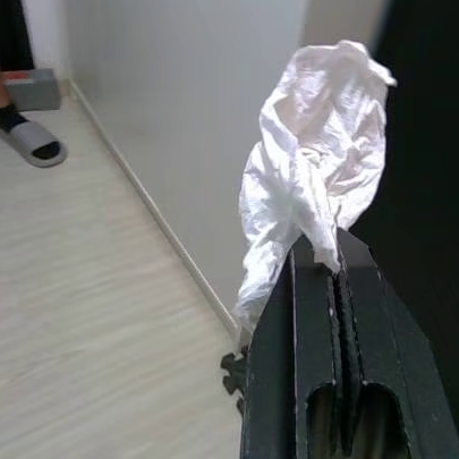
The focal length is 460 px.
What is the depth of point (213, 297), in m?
1.019
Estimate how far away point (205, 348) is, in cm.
97.8
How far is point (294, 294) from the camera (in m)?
0.078
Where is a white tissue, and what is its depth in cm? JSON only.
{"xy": [343, 84], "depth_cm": 11.4}
